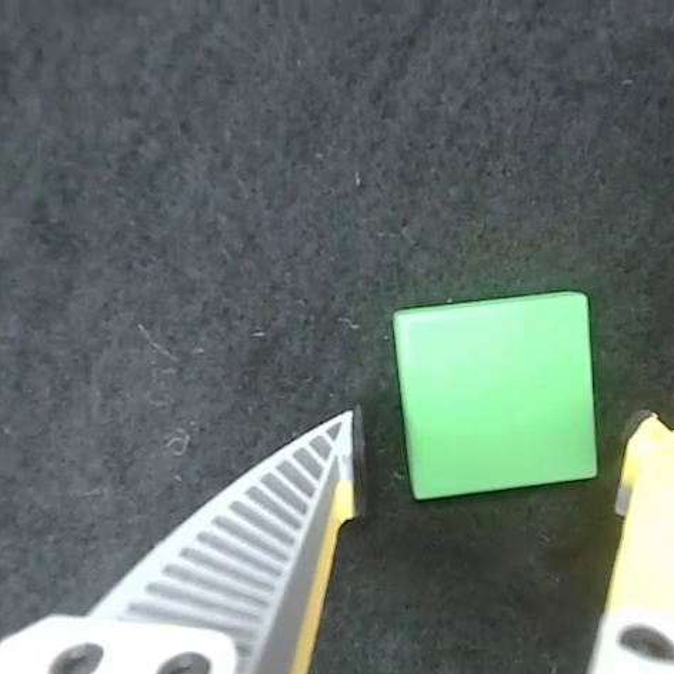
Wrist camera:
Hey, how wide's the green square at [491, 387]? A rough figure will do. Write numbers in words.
four centimetres
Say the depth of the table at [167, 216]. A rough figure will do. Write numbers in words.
thirteen centimetres
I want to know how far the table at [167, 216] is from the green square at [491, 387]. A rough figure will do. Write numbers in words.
seven centimetres
